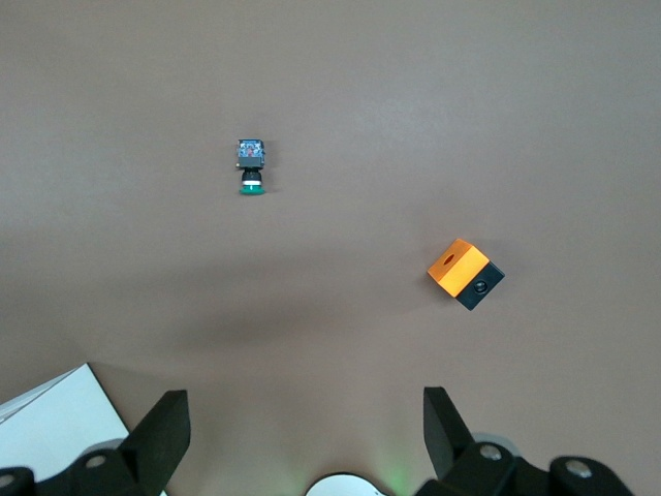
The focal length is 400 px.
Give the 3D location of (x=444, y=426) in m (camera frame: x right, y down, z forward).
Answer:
(0.034, 0.054, 0.122)

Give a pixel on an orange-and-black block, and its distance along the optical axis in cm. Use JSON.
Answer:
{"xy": [466, 273], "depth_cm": 55.3}

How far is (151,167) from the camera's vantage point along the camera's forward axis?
0.612m

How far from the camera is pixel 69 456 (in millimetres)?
555

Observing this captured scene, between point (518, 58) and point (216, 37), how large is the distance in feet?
1.441

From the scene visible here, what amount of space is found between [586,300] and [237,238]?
22.24 inches

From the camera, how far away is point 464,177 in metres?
0.604

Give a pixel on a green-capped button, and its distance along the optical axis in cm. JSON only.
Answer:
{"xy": [250, 166], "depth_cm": 58.6}

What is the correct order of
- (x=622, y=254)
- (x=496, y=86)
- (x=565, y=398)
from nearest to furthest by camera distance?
(x=496, y=86) → (x=622, y=254) → (x=565, y=398)

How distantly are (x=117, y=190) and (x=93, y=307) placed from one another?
0.652 ft

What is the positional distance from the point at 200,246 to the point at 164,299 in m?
0.109

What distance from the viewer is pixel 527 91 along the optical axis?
581mm

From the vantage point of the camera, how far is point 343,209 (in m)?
0.617

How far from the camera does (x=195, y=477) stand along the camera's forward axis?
709 millimetres

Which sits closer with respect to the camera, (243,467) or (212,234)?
(212,234)

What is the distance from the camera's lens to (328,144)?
1.969 ft

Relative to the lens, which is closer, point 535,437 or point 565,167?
point 565,167

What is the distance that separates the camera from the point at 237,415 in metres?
0.685

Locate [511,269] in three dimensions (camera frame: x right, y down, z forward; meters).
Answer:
(0.282, 0.031, 0.628)
